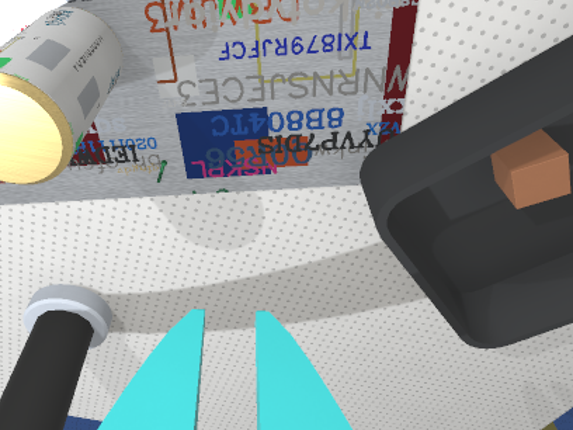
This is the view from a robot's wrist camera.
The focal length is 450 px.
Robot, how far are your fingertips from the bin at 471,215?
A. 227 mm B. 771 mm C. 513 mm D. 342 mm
D. 342 mm

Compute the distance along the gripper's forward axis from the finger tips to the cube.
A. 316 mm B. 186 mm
B. 186 mm

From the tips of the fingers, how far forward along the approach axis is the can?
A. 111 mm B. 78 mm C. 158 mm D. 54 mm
A. 111 mm

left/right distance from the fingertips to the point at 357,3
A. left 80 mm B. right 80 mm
B. right 80 mm

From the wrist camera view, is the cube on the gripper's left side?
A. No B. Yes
A. No

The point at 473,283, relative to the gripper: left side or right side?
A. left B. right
B. right

